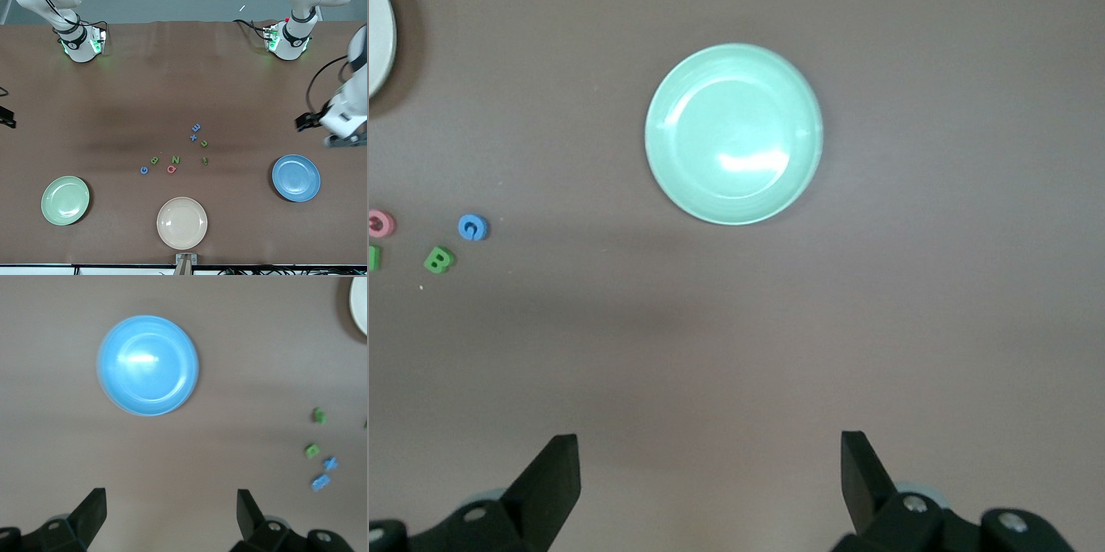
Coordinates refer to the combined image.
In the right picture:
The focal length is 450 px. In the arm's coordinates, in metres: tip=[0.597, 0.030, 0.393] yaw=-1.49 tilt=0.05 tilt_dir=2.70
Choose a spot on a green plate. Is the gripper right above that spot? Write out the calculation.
Green plate: at (735, 133)
Spot straight below the gripper: (735, 276)
Error right in the picture ≈ 0.002 m
Error up in the picture ≈ 0.168 m
Picture right, in the arm's axes = (cos(yaw), sin(yaw)) = (cos(-1.49), sin(-1.49)) = (0.081, -0.997)
Picture up, in the arm's axes = (-sin(yaw), cos(yaw)) = (0.997, 0.081)
Move = error right × picture right + error up × picture up = 0.002 × (0.081, -0.997) + 0.168 × (0.997, 0.081) = (0.168, 0.012) m
New position = tip + move = (0.597, 0.030) + (0.168, 0.012) = (0.765, 0.042) m
Length of the move = √(0.168² + 0.012²) = 0.168 m
Lined up (within 0.02 m)? 0.168 ≥ 0.02, so no
